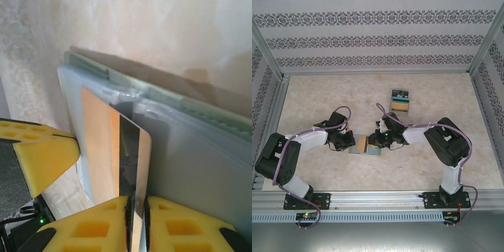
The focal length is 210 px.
Lining up the fingers on the tan-gold card at (96, 142) means moving them 2.4 centimetres left and 1.4 centimetres up.
Only counting the approach direction, the tan-gold card at (96, 142) is forward of the fingertip plane by 3.4 centimetres.
